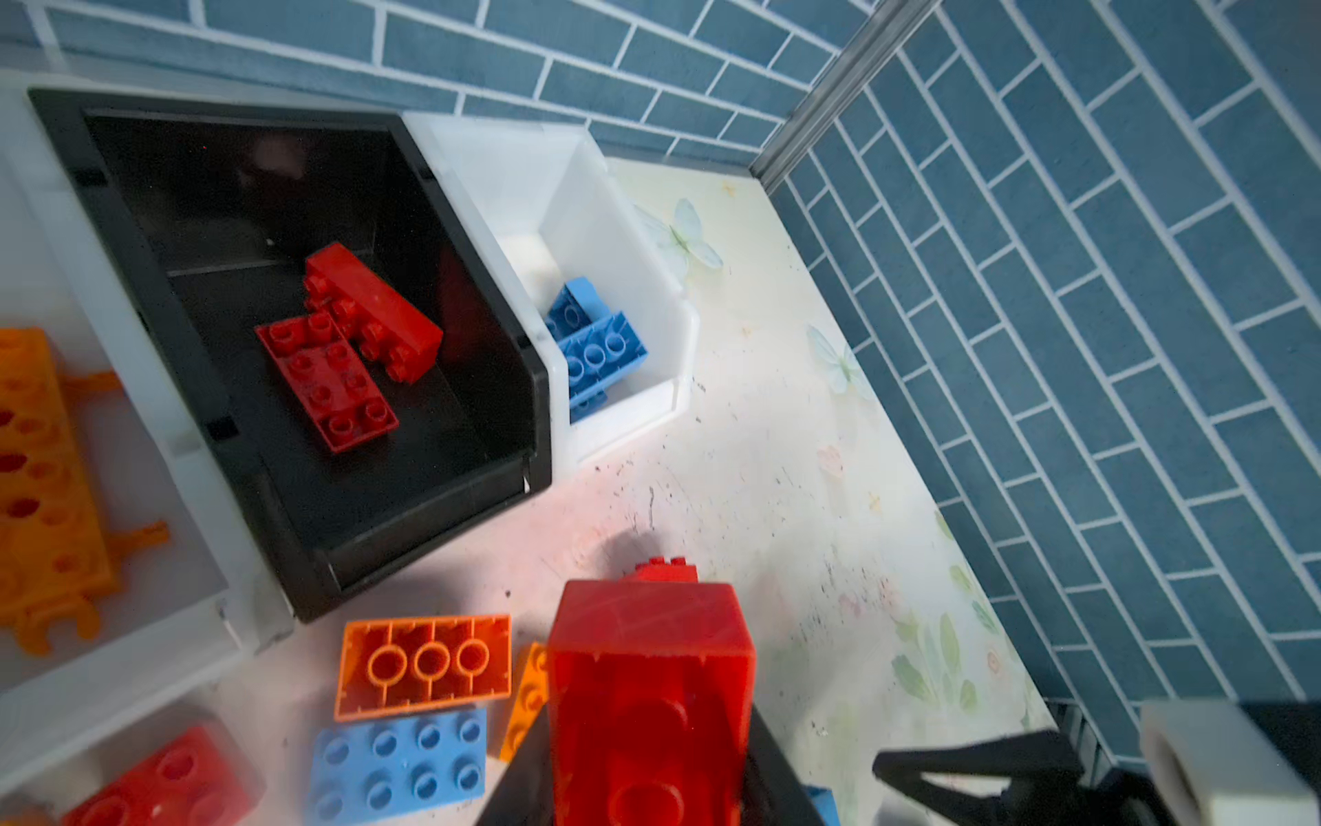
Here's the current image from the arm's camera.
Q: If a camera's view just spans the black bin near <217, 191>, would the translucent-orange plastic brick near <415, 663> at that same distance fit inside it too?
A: yes
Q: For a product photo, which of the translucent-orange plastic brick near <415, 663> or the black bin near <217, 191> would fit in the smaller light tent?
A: the translucent-orange plastic brick
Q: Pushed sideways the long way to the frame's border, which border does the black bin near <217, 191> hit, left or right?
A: right
